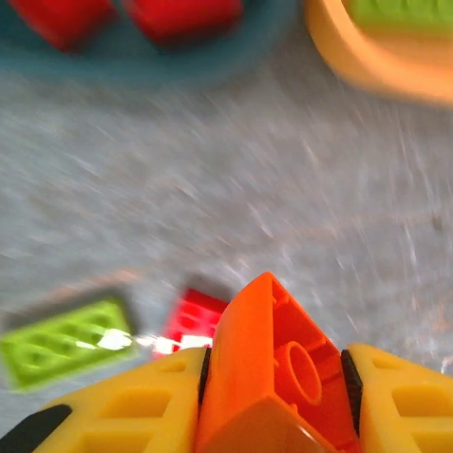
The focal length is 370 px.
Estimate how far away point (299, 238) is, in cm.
21.1
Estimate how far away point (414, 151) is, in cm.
21.0
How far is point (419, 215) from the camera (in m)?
0.218
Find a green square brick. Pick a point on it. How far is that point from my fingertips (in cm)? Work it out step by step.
Where the fingertips would meet: at (276, 367), depth ≈ 9.4 cm
Green square brick: at (62, 346), depth ≈ 19.6 cm
Ahead = object depth - fingertip depth = 19.6 - 9.4 = 10.2 cm
Right of the fingertips ≈ -11.2 cm
Down from the fingertips ≈ 2.7 cm
Distance = sqrt(ahead^2 + right^2 + down^2) = sqrt(10.2^2 + (-11.2)^2 + 2.7^2) = 15.4 cm
